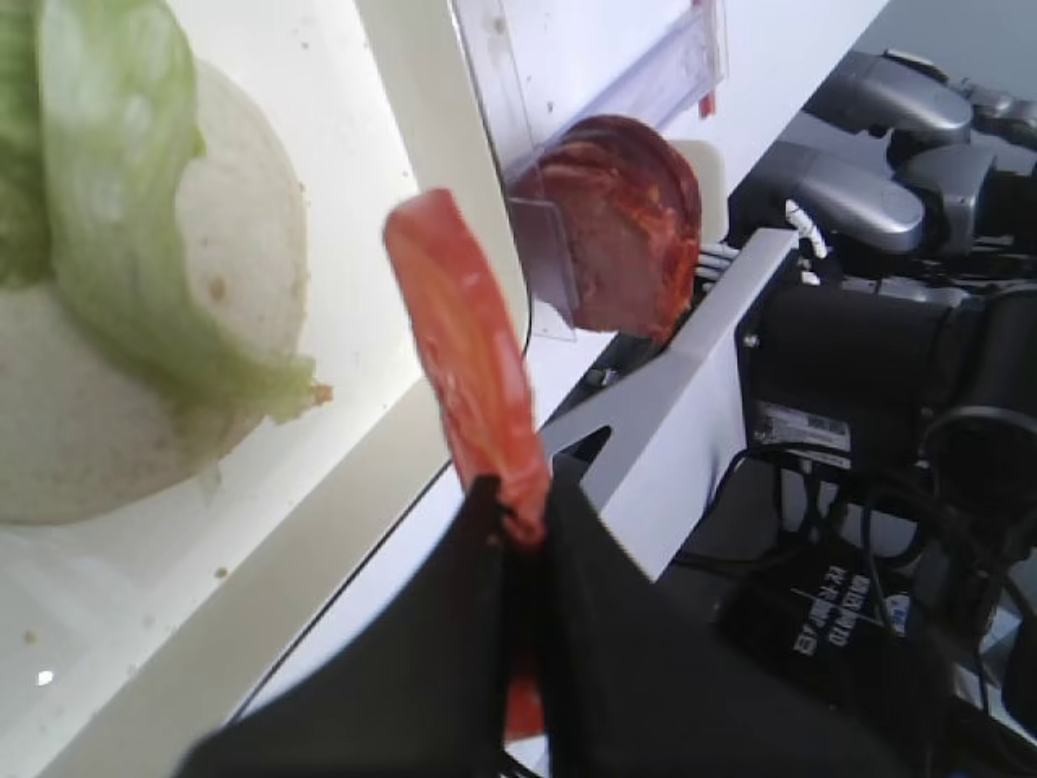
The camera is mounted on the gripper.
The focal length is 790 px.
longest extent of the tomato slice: 51 mm
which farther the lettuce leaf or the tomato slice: the lettuce leaf
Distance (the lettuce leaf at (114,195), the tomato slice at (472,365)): 74 mm
